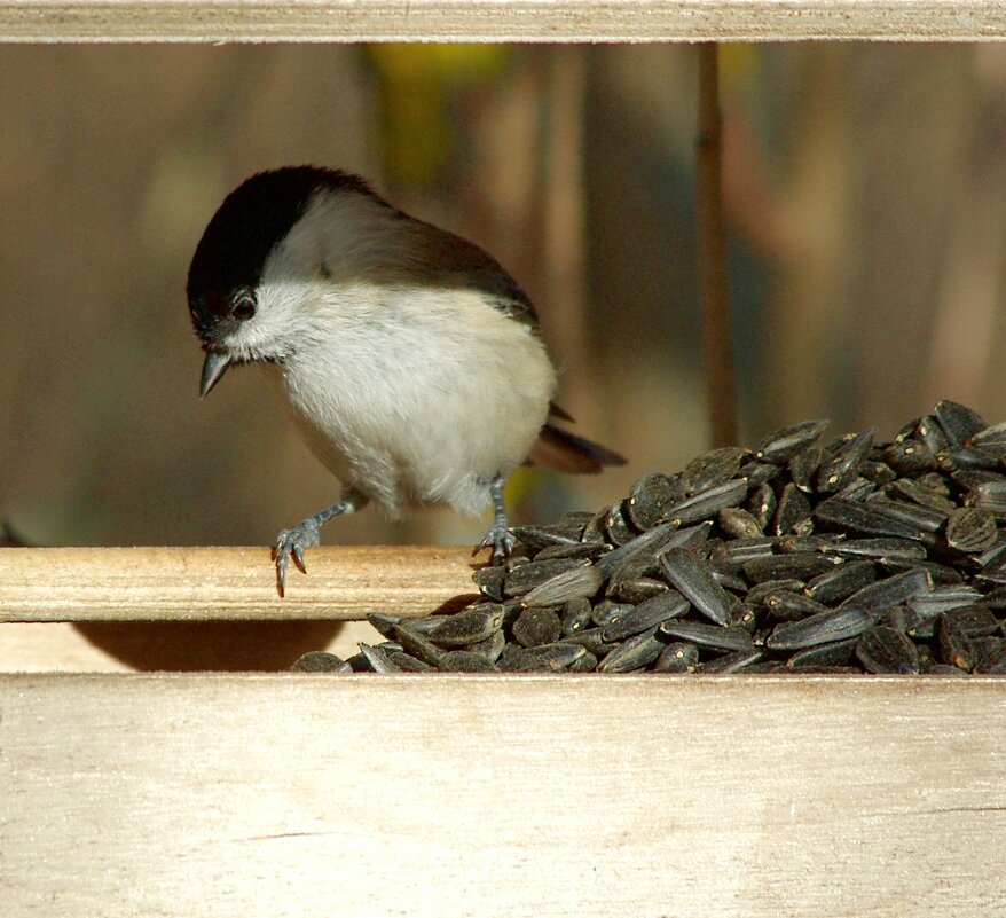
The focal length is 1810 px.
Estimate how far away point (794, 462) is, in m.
0.226
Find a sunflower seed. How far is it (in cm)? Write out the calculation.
Pixel: (819, 629)
Edge pixels: (765, 641), (872, 617)
Size in pixels = √((872 - 765)² + (641 - 617)²) = 110 px
Real size ≈ 1.2 cm
Distance from the camera = focal length · real size / size in pixels = 1810 · 1.2 / 110 = 19.7 cm
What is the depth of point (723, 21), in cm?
18.4
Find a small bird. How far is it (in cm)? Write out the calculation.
Pixel: (379, 348)
Edge pixels: (221, 204), (599, 469)
Size in pixels = √((599 - 221)² + (469 - 204)²) = 462 px
Real size ≈ 6.5 cm
Distance from the camera = focal length · real size / size in pixels = 1810 · 6.5 / 462 = 25.5 cm
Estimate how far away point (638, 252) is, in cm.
34.5
